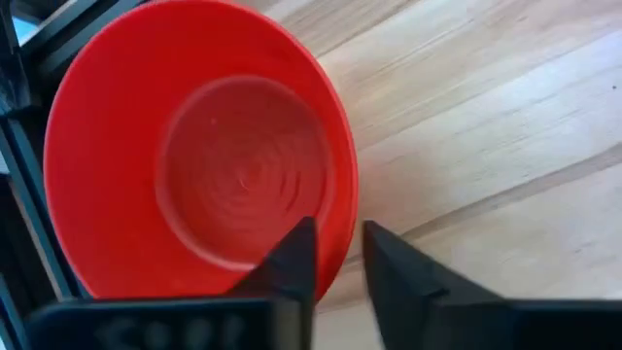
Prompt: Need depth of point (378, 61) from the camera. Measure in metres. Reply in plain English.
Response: The distance between the lens and point (378, 61) is 0.127 metres.

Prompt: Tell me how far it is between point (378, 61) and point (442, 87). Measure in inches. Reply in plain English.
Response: The segment joining point (378, 61) and point (442, 87) has a length of 1.1 inches.

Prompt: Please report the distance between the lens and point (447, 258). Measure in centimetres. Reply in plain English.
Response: The range from the camera to point (447, 258) is 12.6 centimetres.

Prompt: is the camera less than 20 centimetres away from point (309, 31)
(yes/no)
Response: Yes.

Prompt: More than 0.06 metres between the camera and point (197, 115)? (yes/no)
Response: Yes.

